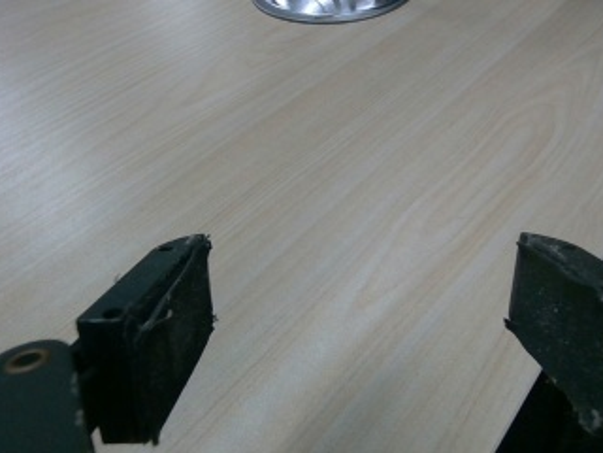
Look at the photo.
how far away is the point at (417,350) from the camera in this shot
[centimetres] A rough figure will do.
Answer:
14 cm
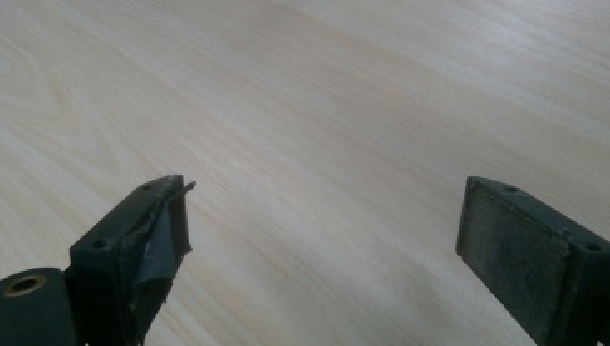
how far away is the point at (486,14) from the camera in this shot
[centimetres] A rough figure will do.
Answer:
19 cm
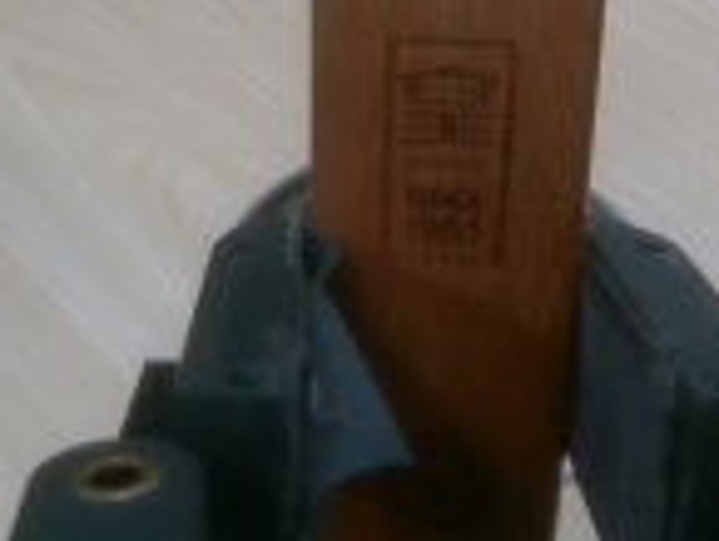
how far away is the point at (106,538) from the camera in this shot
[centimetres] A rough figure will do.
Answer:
6 cm
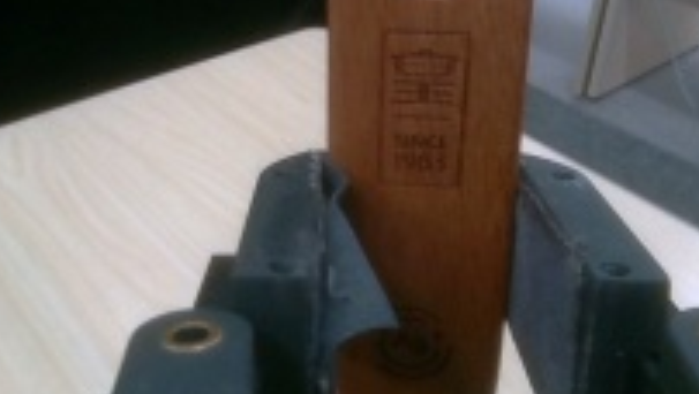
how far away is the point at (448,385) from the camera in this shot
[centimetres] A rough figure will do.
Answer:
10 cm
